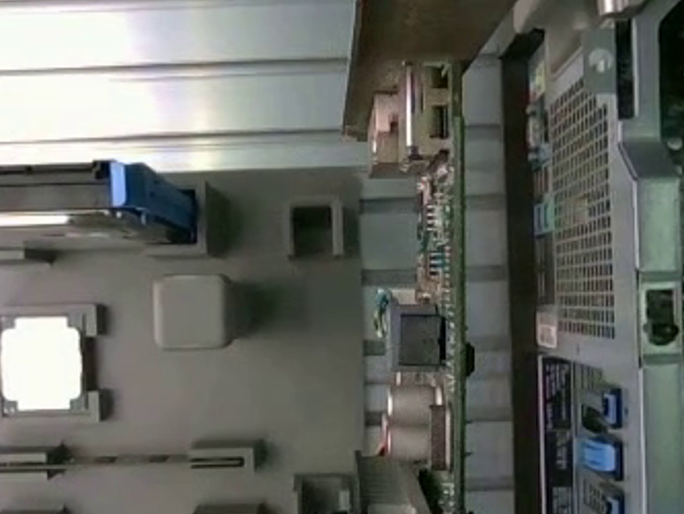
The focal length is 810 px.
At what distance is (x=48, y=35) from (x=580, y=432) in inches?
14.46

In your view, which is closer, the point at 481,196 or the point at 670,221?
the point at 670,221

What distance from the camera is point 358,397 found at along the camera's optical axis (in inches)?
17.64

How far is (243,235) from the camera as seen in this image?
452 mm

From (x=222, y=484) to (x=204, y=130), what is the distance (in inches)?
7.77

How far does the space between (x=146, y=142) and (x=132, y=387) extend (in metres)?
0.14

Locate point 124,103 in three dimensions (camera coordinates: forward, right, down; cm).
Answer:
(46.3, -12.2, -8.5)

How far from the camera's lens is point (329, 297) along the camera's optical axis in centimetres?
45.0

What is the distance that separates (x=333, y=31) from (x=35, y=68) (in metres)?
0.17

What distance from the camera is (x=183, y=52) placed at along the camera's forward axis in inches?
18.23

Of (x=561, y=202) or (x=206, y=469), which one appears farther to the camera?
(x=206, y=469)

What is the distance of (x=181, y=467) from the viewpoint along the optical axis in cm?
44.2

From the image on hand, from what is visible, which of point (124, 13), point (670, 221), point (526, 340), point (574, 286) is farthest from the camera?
point (124, 13)

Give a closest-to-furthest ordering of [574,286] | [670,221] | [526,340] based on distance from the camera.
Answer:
1. [670,221]
2. [574,286]
3. [526,340]

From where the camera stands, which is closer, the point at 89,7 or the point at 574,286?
the point at 574,286

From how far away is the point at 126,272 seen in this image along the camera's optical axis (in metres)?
0.45

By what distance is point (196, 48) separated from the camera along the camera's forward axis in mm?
463

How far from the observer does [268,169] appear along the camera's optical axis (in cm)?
45.6

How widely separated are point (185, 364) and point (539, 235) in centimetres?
20.4

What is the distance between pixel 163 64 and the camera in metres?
0.46

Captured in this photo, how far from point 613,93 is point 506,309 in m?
0.17

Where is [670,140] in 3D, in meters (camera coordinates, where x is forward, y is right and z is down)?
(0.433, 0.175, -0.062)

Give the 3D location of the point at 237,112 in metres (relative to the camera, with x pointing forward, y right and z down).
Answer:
(0.461, -0.059, -0.080)
